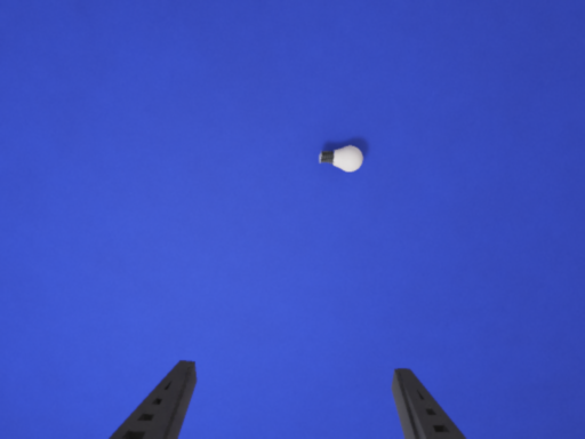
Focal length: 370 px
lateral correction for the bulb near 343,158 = Right.
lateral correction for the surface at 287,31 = Left.
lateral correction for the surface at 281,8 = Left.
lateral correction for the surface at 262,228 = Left.
